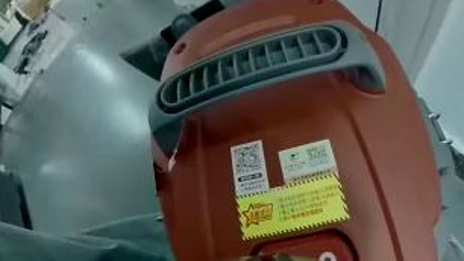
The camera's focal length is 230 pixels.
The breadth of the yellow label is about 2.4 centimeters.
Measured along its longest side, the yellow label is about 6.0 centimeters.
